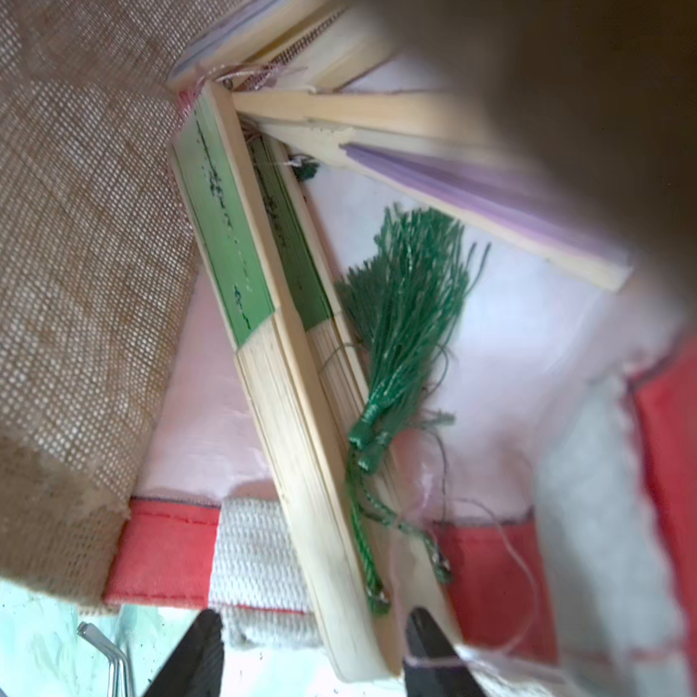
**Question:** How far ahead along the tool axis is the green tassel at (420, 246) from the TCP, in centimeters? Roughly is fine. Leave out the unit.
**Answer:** 8

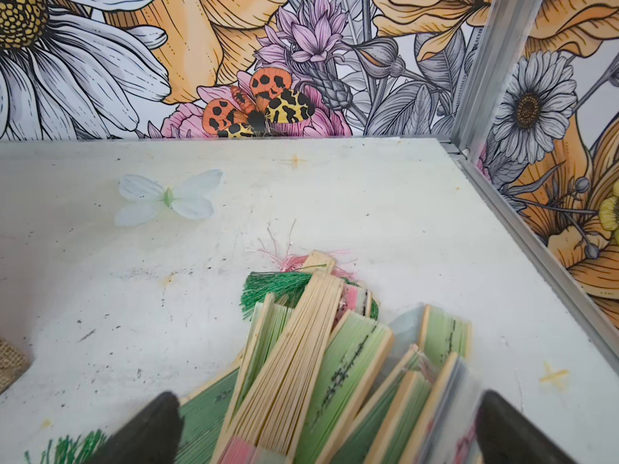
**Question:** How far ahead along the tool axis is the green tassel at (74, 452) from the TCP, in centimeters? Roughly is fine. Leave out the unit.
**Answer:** 3

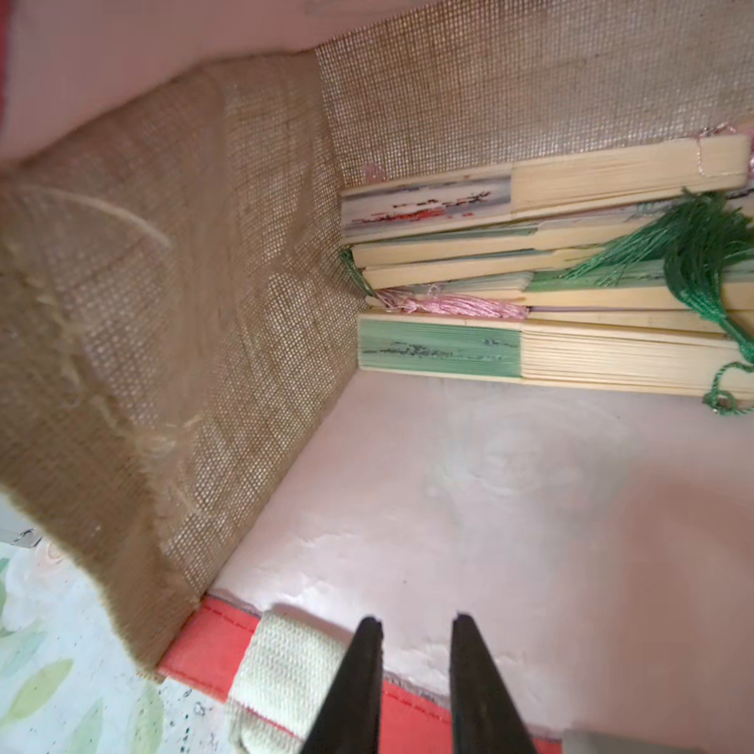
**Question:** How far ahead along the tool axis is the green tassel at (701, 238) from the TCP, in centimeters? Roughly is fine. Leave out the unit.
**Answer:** 13

